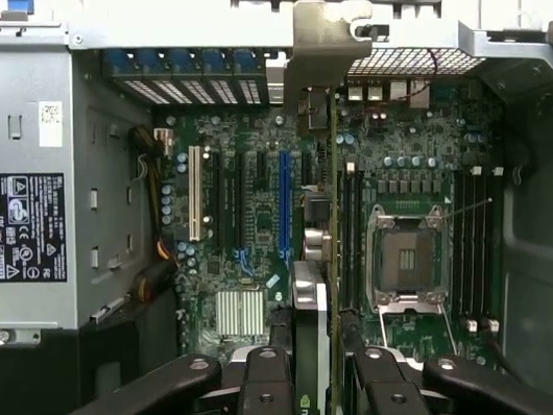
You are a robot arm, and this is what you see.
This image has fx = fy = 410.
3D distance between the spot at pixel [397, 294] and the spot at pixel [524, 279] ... 11.0cm
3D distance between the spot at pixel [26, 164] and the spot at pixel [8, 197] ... 2.2cm
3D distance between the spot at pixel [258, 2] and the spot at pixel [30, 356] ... 34.8cm
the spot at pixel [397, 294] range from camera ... 38.4cm
